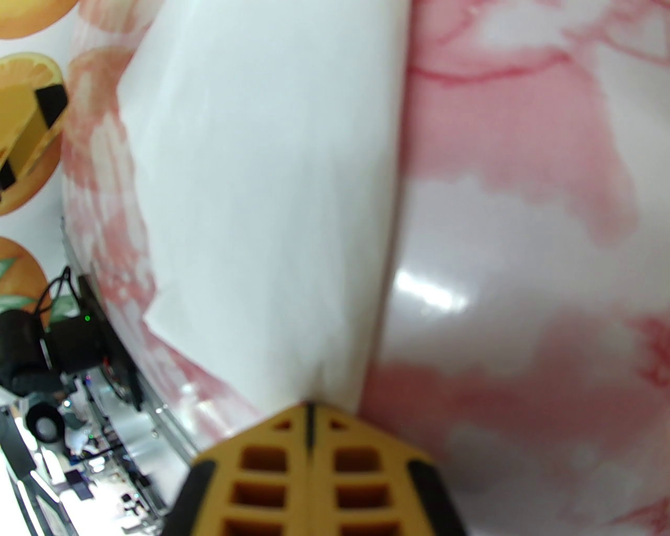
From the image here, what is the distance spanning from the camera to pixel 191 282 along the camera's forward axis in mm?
124

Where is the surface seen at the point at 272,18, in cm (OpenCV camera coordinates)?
(-1.0, -5.9, 7.2)

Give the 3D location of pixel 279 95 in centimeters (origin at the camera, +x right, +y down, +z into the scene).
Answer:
(-0.8, -3.7, 7.6)

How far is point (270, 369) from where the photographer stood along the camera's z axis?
0.326ft

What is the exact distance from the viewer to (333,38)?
0.062 metres

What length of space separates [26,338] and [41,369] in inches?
1.32

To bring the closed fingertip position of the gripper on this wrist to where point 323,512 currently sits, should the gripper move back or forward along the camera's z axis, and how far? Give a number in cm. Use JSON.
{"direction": "back", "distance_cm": 4.4}

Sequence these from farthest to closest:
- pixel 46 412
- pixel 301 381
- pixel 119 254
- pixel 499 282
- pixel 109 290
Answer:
pixel 46 412
pixel 109 290
pixel 119 254
pixel 301 381
pixel 499 282

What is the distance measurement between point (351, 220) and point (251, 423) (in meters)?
0.103

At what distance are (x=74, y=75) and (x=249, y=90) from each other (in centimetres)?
38.5

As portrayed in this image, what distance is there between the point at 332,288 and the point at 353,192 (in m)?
0.021

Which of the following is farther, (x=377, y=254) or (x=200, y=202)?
(x=200, y=202)

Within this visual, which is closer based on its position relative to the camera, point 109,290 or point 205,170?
point 205,170

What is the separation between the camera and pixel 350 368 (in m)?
0.081

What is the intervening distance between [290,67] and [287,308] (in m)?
0.059

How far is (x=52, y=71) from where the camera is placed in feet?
1.250

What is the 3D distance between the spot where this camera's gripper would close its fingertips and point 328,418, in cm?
1.3

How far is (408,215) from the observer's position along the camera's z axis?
0.213 ft

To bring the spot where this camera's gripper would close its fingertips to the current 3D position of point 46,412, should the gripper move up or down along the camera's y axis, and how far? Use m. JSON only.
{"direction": "down", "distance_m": 0.378}

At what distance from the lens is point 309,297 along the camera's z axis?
3.21 inches

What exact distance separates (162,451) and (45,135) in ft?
1.044

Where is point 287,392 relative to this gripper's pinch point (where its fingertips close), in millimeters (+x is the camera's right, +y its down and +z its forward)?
(-10, -8, 6)

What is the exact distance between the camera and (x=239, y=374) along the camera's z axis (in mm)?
114

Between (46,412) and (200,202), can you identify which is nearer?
(200,202)

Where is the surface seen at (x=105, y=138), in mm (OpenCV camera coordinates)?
(-143, -79, 196)

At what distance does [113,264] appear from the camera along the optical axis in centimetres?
22.8

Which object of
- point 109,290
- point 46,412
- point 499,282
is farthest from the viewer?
point 46,412
